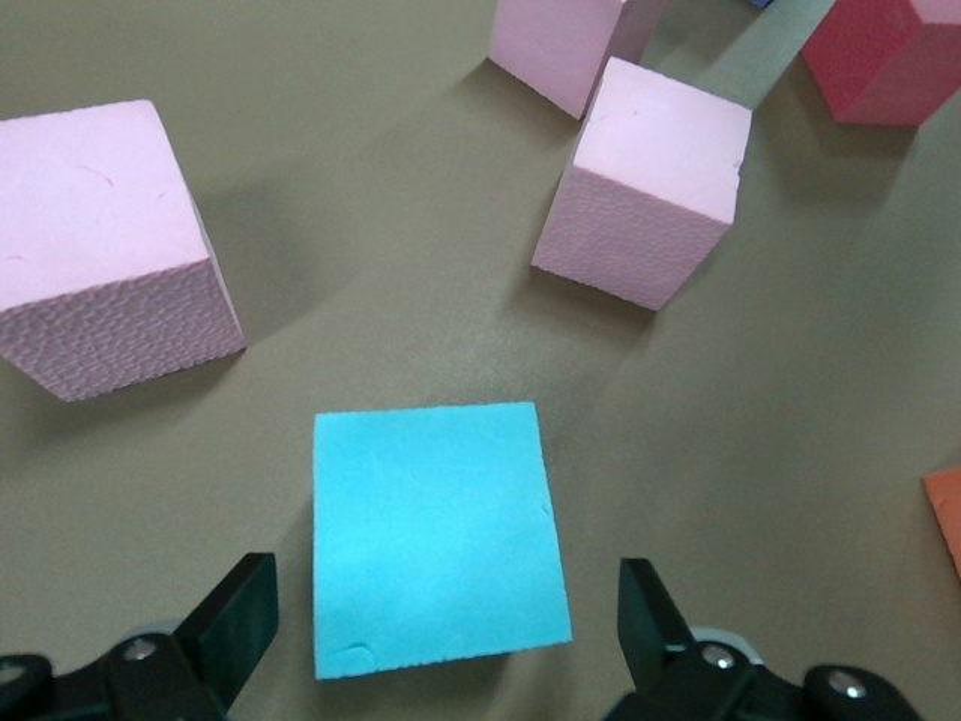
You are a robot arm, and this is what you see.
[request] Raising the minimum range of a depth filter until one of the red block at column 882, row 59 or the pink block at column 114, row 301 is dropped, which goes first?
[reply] the pink block
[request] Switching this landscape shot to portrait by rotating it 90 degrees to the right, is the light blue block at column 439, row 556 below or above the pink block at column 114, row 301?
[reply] below
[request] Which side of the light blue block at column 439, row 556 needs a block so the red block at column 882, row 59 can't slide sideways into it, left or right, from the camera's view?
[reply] right
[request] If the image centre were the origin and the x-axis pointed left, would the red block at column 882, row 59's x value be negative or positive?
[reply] negative
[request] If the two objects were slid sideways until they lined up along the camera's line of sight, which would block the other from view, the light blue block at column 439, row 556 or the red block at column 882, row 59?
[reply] the light blue block
